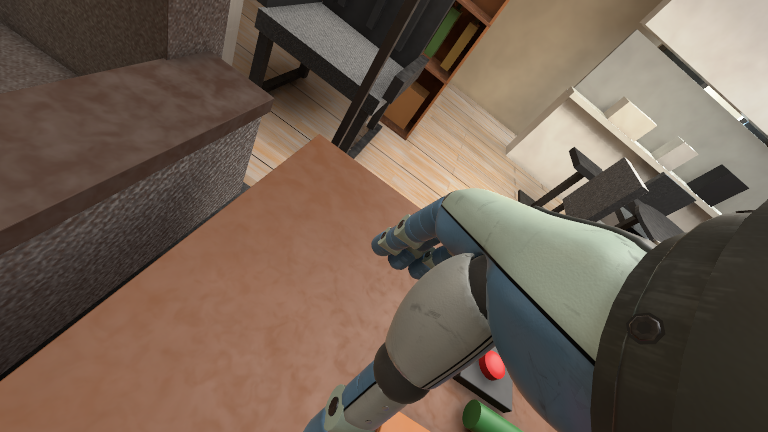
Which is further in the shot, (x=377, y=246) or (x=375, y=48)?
(x=375, y=48)

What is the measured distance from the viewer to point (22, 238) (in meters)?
0.434

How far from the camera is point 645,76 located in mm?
2959

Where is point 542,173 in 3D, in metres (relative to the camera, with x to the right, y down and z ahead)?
(1.967, -0.527, 3.727)

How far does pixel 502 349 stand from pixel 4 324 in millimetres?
862

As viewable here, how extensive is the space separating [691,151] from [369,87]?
3.726m

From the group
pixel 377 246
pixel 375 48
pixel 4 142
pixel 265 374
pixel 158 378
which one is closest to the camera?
pixel 377 246

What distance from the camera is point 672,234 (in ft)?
8.307

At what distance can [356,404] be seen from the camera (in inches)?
3.65

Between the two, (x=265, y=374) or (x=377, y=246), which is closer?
(x=377, y=246)

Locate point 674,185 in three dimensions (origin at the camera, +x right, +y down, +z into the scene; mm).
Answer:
(2888, -303, 2987)

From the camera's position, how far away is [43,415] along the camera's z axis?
0.310 meters

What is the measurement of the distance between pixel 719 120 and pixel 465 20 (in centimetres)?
283.1

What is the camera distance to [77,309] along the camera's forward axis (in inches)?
27.65

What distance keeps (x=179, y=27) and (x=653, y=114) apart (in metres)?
4.112

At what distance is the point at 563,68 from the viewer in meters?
3.815

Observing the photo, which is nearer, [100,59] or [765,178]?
[100,59]

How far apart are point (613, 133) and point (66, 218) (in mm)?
3980

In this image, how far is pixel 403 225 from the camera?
0.149 meters

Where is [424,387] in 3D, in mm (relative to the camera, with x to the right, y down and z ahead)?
(11, 47, 83)

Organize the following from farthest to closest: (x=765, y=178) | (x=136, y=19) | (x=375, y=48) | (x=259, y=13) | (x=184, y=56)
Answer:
(x=765, y=178) → (x=375, y=48) → (x=259, y=13) → (x=184, y=56) → (x=136, y=19)

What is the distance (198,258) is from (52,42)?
0.881m

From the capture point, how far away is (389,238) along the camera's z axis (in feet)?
0.532
